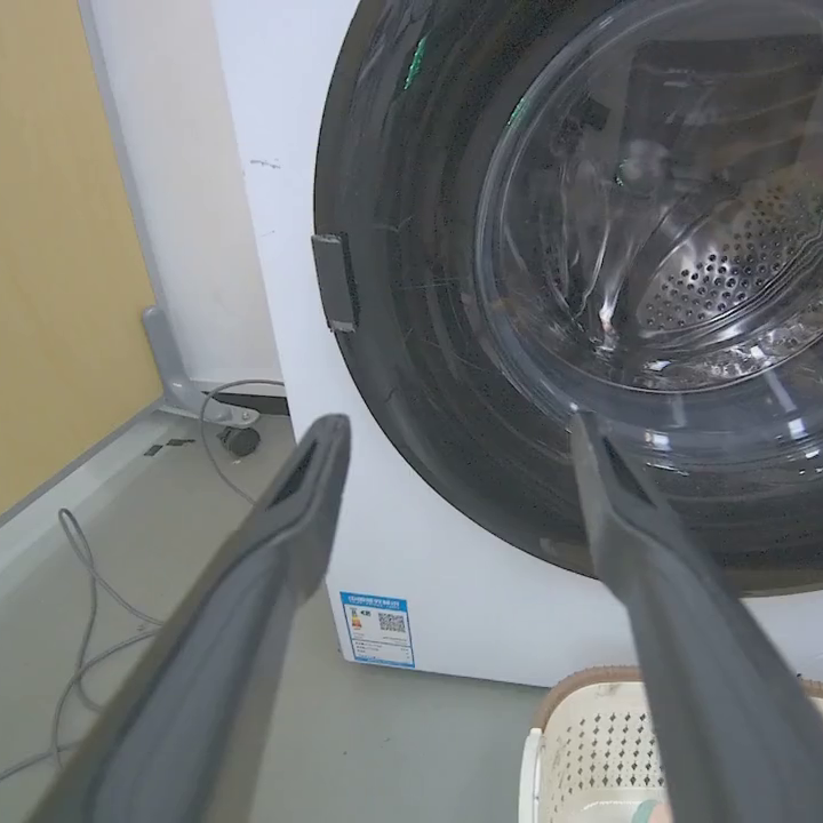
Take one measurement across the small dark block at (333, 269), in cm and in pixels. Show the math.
Real size ≈ 6.2 cm
Edge pixels: (327, 232), (344, 333)
Size in pixels = sqrt((344 - 327)^2 + (333 - 232)^2) = 102 px
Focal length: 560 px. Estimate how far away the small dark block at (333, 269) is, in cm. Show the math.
Depth = focal length * real size / size in pixels = 560 * 6.2 / 102 = 34.0 cm
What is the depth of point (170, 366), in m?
1.030
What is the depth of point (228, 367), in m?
1.070
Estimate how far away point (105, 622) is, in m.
0.699
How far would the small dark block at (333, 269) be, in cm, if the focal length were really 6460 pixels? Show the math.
Depth = focal length * real size / size in pixels = 6460 * 6.2 / 102 = 392.7 cm
